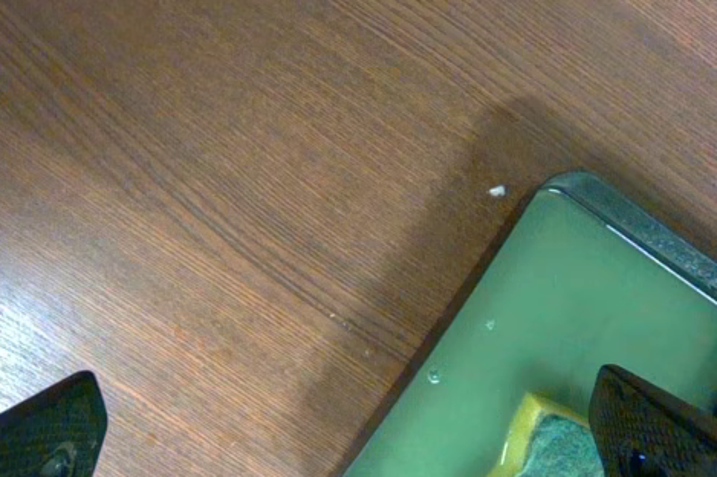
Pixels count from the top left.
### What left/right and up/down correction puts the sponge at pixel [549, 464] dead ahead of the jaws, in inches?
It needs 4.5 inches to the right and 7.0 inches down.

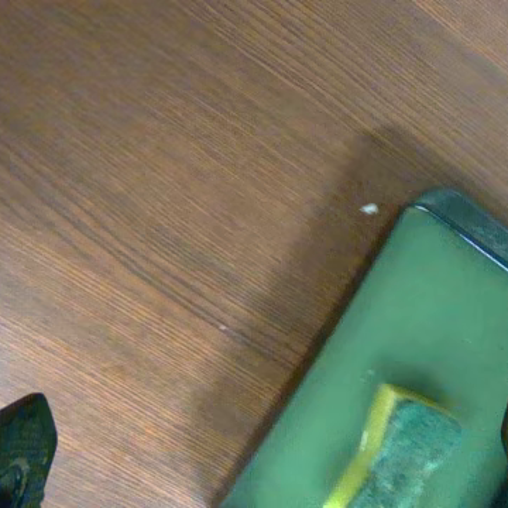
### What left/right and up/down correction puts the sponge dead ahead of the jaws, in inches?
It needs 3.3 inches to the right and 6.2 inches down.

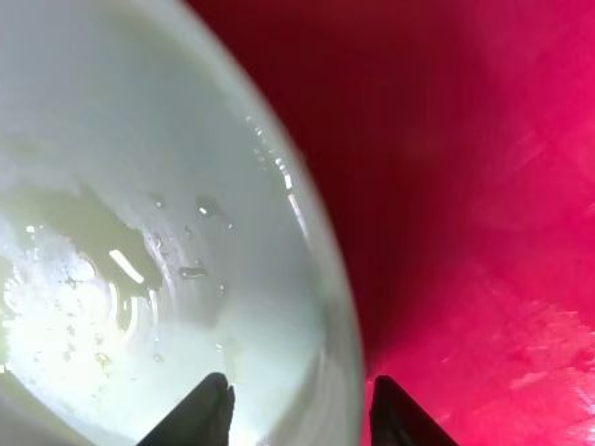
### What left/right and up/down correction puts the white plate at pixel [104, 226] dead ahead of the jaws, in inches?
It needs 2.0 inches to the left and 1.0 inches up.

